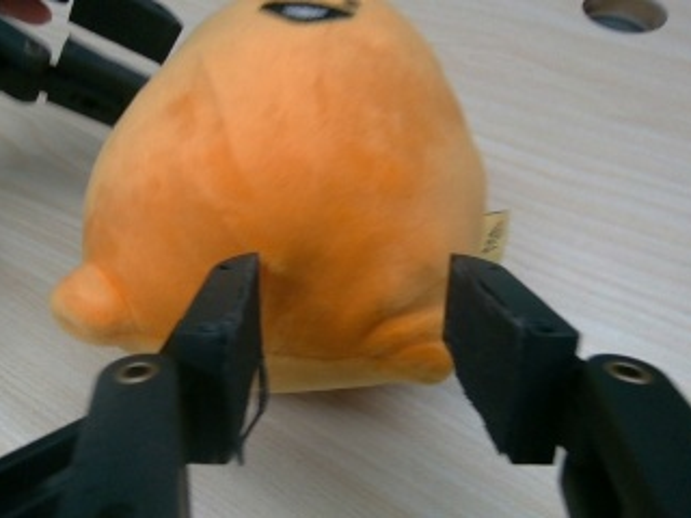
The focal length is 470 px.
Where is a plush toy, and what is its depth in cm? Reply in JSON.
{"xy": [290, 175], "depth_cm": 11.6}
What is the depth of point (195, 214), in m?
0.101
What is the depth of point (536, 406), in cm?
7.3
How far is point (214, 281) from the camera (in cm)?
8.6
